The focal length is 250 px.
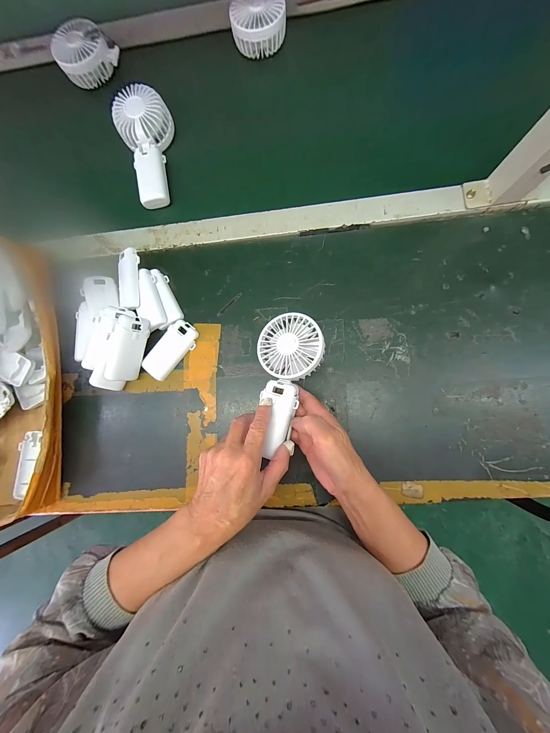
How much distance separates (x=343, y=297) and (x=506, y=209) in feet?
0.882

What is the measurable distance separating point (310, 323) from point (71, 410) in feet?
1.277

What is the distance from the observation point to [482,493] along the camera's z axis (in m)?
0.326

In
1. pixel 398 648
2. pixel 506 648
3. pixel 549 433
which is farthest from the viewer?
pixel 549 433

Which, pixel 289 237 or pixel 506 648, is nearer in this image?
pixel 506 648

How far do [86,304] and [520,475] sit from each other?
2.117 feet

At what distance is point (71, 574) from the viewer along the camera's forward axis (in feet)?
0.846

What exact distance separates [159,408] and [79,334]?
0.161m

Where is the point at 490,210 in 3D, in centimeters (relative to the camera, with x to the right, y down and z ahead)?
(32.0, -23.2, 37.6)

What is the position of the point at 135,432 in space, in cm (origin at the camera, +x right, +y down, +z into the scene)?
(-21.3, 10.1, 38.4)

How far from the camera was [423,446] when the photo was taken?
34.4 cm

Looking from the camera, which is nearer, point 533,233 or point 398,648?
point 398,648

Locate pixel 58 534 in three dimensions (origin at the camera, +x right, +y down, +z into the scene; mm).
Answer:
(-887, 686, 1033)

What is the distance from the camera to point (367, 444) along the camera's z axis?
35.0cm

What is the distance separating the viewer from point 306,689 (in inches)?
6.64

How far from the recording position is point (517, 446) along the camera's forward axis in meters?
0.330

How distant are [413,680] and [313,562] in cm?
9.6

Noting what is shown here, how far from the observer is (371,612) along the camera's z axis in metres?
0.209

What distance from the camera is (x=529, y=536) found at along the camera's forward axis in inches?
35.96

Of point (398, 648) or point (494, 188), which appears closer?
point (398, 648)

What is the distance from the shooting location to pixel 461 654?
8.31 inches

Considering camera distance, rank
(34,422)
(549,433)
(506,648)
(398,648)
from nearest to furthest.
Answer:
(398,648)
(506,648)
(549,433)
(34,422)

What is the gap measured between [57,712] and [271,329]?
359mm
